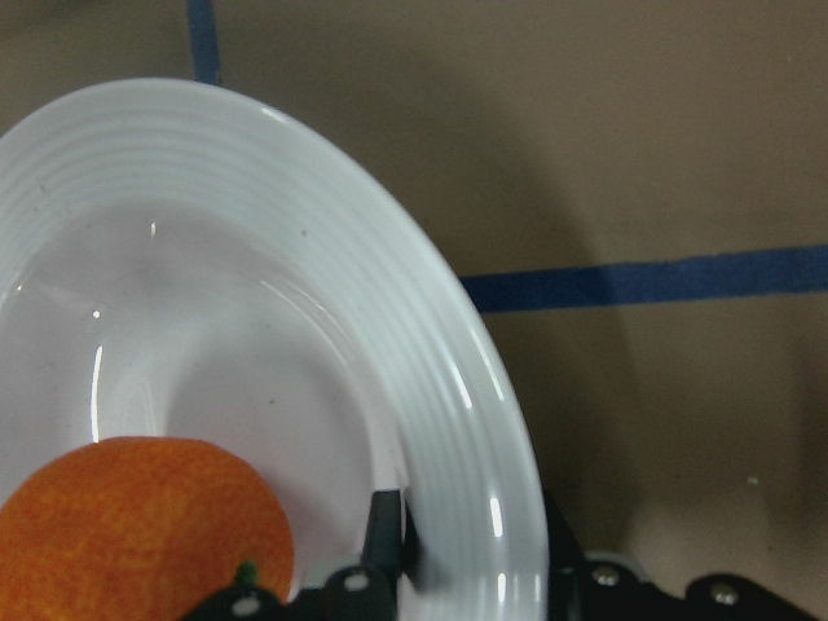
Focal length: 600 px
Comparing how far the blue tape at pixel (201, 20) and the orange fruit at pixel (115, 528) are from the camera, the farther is the blue tape.
